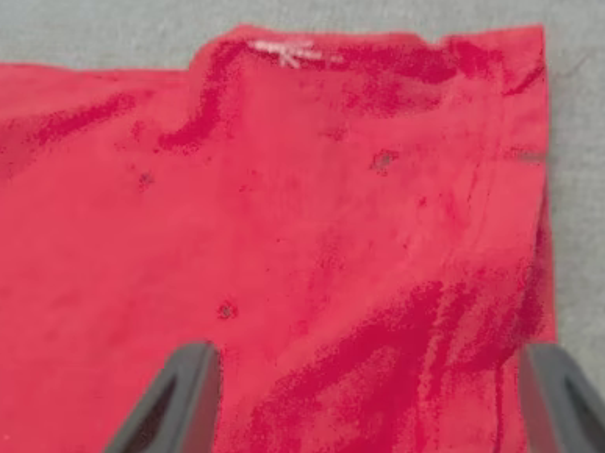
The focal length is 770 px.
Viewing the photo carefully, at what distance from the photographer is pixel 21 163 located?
0.24 metres

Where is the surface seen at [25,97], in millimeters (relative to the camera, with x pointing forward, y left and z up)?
(259, 89, 41)

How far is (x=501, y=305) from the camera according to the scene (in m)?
0.16

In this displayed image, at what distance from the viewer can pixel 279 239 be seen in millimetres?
192

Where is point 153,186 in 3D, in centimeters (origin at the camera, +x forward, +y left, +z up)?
(22.2, 4.2, 1.1)

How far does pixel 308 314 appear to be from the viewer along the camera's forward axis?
17.2 cm

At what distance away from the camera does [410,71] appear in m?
0.23

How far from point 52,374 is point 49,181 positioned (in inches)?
2.84

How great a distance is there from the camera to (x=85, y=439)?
16.5cm

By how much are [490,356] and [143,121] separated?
0.14 metres

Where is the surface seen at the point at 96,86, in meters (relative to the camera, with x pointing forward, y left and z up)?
(0.261, 0.067, 0.045)

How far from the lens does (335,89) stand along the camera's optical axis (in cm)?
22.1

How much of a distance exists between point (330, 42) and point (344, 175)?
0.05 metres

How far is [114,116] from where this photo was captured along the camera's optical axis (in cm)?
25.1

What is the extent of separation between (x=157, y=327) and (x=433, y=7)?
0.528ft

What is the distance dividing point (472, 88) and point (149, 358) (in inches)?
4.63

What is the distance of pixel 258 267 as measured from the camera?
18.8 cm
